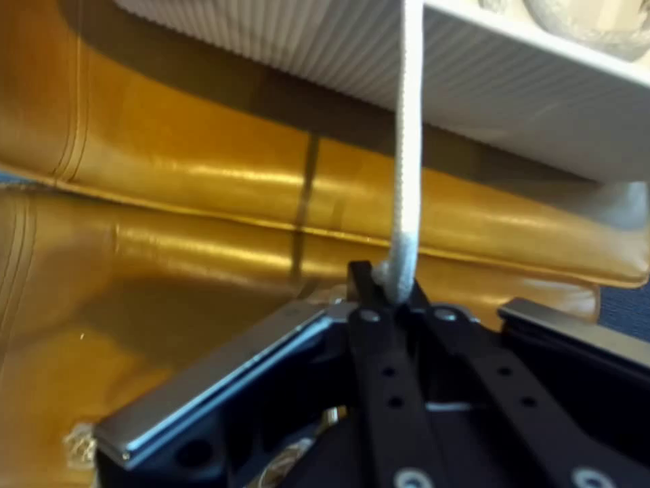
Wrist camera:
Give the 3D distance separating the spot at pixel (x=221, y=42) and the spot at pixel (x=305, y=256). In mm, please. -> Around 143 mm.
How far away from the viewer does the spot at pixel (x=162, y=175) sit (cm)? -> Around 29.9 cm.
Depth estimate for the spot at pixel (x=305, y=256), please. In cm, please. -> Around 33.5 cm.
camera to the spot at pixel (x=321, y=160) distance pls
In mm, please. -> Around 324 mm.
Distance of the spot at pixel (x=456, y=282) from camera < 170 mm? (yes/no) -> No.
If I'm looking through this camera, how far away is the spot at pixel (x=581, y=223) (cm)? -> Around 35.1 cm.
